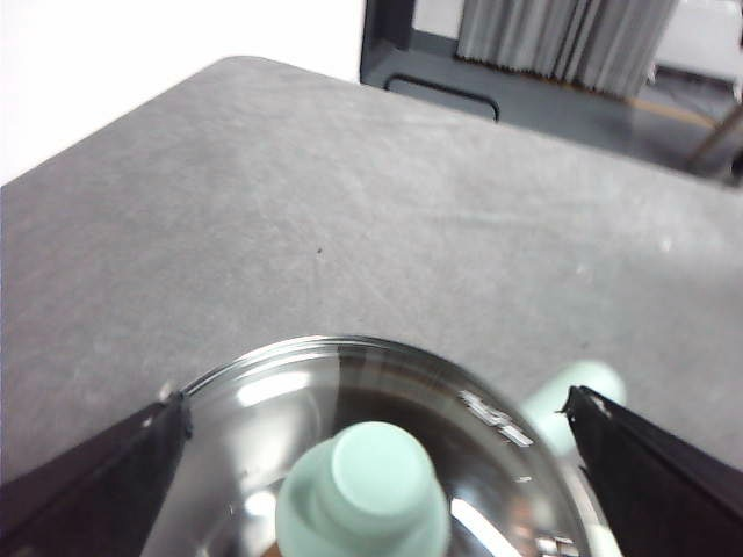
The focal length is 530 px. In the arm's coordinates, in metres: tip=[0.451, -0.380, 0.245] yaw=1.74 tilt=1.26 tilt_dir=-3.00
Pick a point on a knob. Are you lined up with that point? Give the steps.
Knob: pixel (369, 492)
Where the gripper would land if lowered vertically: (378, 462)
Offset right in the image ≈ -0.002 m
Offset up in the image ≈ -0.008 m
Image right, in the arm's axes = (cos(yaw), sin(yaw)) = (cos(1.74), sin(1.74)) = (-0.168, 0.986)
Image up, in the arm's axes = (-sin(yaw), cos(yaw)) = (-0.986, -0.168)
Move = offset right · image right + offset up · image up = -0.002 · (-0.168, 0.986) + (-0.008) · (-0.986, -0.168) = (0.008, -0.001) m
New position = tip + move = (0.451, -0.380) + (0.008, -0.001) = (0.459, -0.381) m
Distance to move = √(0.008² + (-0.001)²) = 0.008 m
Lined up (within 0.02 m)? 0.008 < 0.02, so yes
